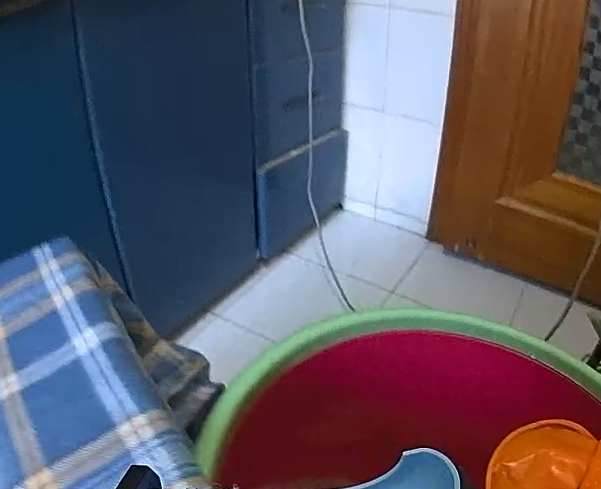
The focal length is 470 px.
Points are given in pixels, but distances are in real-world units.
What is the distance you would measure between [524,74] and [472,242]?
476 mm

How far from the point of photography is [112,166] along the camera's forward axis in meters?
0.701

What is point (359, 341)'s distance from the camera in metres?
0.264

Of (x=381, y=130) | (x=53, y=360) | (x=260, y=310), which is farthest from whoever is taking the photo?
(x=381, y=130)

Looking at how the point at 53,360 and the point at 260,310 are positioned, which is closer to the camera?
the point at 53,360

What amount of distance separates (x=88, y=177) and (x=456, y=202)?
0.883 m

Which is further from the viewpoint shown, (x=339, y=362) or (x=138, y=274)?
(x=138, y=274)

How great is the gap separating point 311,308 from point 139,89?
62.4 centimetres

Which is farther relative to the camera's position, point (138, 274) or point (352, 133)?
point (352, 133)

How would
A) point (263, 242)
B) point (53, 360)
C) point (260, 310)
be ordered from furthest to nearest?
point (263, 242)
point (260, 310)
point (53, 360)

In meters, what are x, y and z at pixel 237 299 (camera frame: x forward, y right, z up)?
(1.101, -0.150, -0.128)

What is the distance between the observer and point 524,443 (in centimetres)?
14.6

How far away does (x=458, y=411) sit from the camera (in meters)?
0.291

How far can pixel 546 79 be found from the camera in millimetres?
905

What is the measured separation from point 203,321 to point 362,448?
0.779 metres

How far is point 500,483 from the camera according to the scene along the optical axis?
0.137m

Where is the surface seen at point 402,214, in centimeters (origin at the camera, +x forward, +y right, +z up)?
(135.9, 29.7, 9.5)

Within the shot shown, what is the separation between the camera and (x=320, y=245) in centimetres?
129.2

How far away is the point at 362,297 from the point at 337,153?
0.438 m

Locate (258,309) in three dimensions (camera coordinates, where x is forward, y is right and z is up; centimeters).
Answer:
(107.3, -9.7, -15.0)

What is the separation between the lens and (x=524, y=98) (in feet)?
3.124

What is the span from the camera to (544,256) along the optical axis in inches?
43.04

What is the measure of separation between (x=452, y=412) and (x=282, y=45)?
2.906 ft
